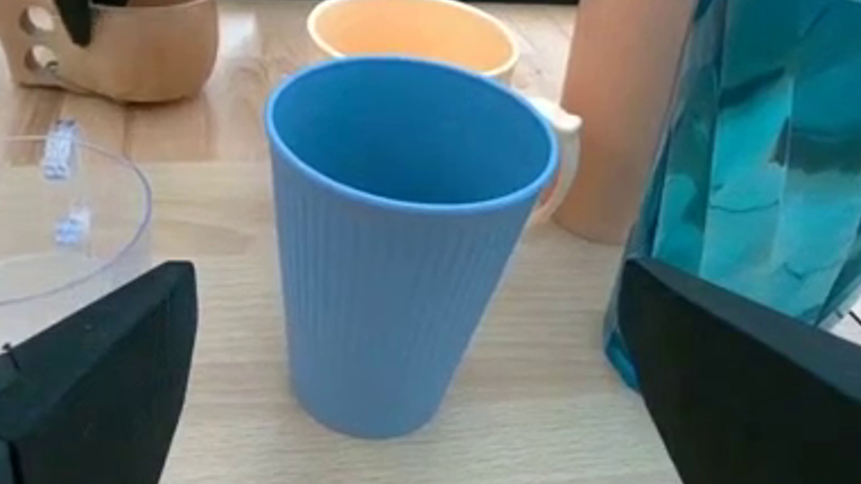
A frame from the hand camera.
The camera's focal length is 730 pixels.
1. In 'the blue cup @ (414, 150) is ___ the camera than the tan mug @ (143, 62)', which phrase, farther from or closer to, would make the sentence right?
closer to
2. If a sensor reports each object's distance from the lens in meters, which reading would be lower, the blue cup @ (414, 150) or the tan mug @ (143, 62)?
the blue cup
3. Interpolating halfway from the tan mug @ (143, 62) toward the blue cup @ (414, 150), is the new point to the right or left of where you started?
right
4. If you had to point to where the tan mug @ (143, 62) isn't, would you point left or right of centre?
right
